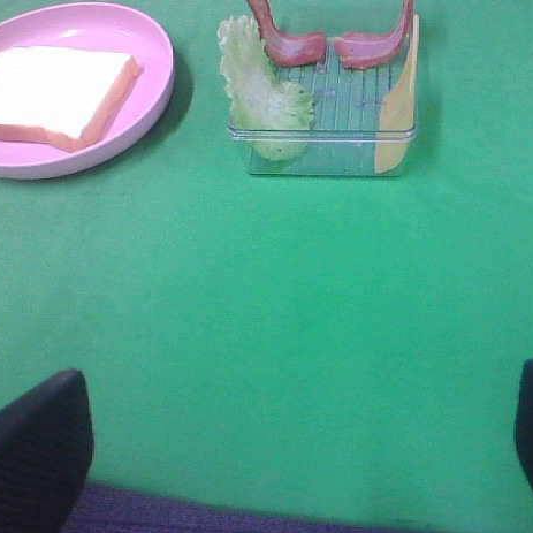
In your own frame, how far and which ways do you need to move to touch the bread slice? left 18.4 cm / up 2.5 cm / forward 38.0 cm
